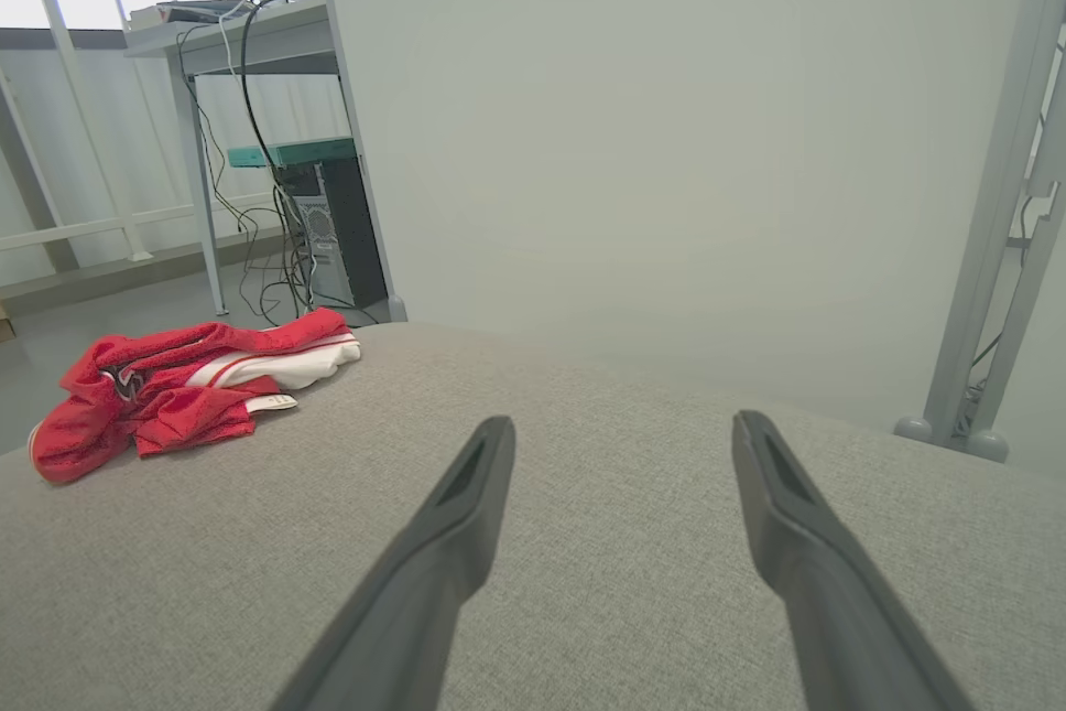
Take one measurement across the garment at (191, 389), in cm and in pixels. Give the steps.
Real size ≈ 7.9 cm
Edge pixels: (176, 330), (205, 442)
Apparent size = √((205 - 176)² + (442 - 330)²) = 116 px
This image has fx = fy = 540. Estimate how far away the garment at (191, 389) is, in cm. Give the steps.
Depth = focal length · real size / apparent size = 540 · 7.9 / 116 = 36.8 cm
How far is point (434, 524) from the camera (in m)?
0.077
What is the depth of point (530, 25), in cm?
71.1
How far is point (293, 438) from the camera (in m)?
0.359
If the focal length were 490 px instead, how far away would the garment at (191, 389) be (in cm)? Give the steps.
Depth = focal length · real size / apparent size = 490 · 7.9 / 116 = 33.4 cm
